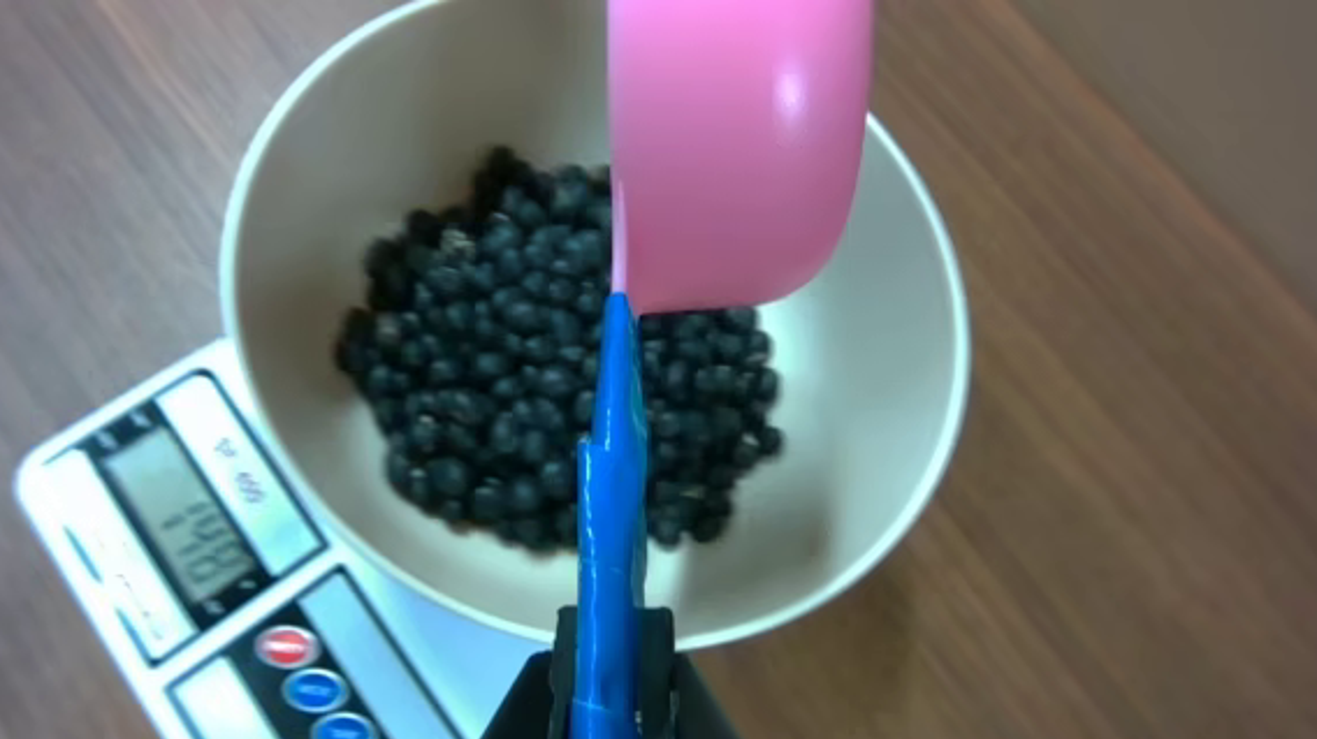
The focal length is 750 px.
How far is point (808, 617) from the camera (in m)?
0.256
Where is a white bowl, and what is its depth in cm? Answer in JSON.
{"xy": [462, 77], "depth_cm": 20.1}
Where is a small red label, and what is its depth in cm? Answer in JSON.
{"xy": [286, 645], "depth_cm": 20.5}
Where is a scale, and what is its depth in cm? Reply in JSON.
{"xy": [316, 684], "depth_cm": 20.3}
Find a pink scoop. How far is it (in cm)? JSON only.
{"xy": [740, 72], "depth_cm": 10.6}
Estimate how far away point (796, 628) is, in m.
0.254
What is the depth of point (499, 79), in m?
0.208
